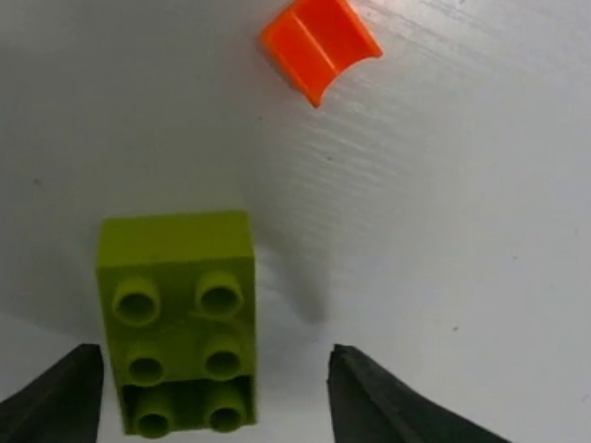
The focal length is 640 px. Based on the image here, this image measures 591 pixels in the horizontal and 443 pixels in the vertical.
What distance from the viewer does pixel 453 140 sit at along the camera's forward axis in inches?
5.49

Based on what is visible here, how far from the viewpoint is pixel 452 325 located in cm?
16.4

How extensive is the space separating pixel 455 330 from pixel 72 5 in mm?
116

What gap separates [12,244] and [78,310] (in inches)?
0.87

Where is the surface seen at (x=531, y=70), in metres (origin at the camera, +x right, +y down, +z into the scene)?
(0.047, -0.030, 0.135)

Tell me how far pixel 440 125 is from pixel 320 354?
6.3 cm

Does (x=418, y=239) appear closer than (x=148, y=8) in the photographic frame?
No

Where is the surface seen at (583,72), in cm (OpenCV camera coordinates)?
(5.8, -3.0, 13.7)

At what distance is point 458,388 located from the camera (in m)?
0.175

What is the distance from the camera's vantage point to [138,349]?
4.90 inches

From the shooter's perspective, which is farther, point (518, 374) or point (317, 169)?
point (518, 374)

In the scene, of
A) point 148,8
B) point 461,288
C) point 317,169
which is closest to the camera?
point 148,8

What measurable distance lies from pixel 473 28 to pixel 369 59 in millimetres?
20

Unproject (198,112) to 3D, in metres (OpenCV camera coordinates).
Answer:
(-0.019, -0.021, 0.127)

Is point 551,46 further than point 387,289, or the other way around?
point 387,289

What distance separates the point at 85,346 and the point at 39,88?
0.055 meters

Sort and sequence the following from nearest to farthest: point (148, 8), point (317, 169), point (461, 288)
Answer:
point (148, 8) < point (317, 169) < point (461, 288)

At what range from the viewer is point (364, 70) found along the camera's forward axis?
0.129 meters

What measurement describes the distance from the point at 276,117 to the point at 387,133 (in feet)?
0.077

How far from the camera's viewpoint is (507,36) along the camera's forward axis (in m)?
0.131

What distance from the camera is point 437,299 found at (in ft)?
0.524

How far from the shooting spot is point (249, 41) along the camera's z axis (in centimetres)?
12.2

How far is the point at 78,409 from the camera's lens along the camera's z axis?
0.377ft
